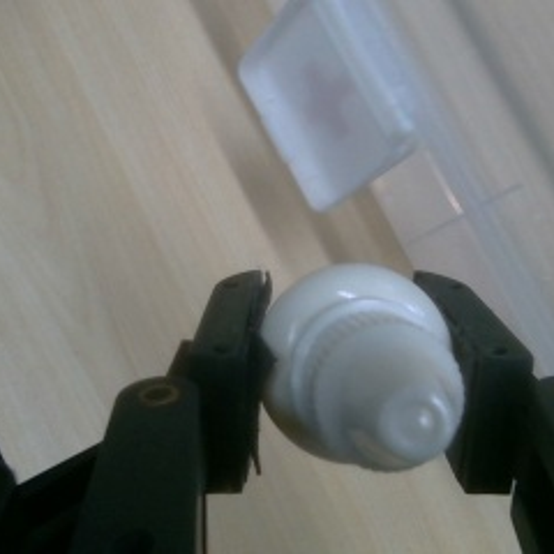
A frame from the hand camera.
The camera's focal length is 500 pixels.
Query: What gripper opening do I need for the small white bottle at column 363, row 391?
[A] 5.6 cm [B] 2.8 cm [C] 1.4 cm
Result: B
